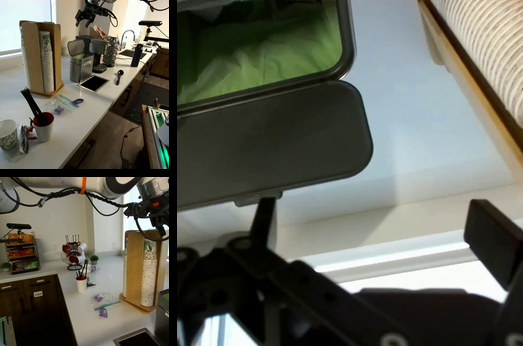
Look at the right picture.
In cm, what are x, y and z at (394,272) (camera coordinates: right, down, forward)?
(11.6, 26.2, 95.3)

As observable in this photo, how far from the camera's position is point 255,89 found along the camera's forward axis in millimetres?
376

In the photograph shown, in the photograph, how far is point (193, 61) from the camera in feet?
1.372

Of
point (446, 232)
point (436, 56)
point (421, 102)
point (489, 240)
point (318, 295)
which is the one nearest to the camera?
point (318, 295)

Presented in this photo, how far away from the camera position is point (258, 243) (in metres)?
0.114

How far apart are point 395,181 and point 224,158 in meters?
0.594

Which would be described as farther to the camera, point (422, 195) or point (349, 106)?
point (422, 195)

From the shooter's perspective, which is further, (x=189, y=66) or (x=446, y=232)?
(x=446, y=232)

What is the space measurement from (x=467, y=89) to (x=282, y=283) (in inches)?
15.00

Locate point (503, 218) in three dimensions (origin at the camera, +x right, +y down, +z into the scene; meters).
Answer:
(0.057, 0.017, 0.142)

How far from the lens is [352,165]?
1.083 feet

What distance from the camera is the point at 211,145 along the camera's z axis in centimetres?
35.1

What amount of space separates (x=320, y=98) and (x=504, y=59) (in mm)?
172

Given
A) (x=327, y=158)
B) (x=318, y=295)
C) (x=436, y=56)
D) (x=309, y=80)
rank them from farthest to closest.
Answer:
(x=436, y=56)
(x=309, y=80)
(x=327, y=158)
(x=318, y=295)

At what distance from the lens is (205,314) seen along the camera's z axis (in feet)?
0.355

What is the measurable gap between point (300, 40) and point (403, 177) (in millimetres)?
518

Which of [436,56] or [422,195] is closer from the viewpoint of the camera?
[436,56]

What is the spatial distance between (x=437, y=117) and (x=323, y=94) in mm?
430

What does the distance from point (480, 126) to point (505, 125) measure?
447 millimetres

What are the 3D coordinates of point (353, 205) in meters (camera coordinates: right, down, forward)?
(0.008, 0.086, 0.943)

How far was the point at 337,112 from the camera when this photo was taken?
35.4 cm

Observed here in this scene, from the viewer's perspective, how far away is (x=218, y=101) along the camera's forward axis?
0.374 metres

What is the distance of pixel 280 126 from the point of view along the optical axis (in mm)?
353
